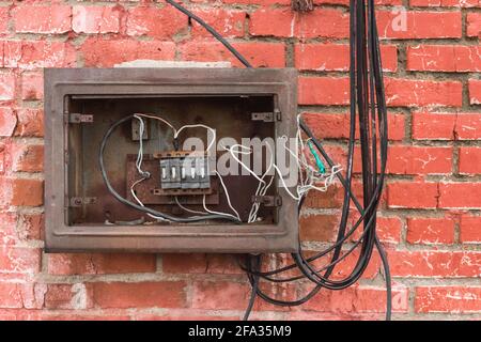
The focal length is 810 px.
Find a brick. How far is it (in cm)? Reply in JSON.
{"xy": [101, 264], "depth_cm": 188.9}
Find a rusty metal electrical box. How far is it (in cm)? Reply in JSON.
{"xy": [165, 161], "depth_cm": 182.6}
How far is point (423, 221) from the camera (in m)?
1.884
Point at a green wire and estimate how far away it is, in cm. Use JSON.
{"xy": [316, 158], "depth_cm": 179.5}
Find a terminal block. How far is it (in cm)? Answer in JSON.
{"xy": [184, 173], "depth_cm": 181.7}
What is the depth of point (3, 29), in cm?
188.4
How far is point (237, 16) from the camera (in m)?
1.892
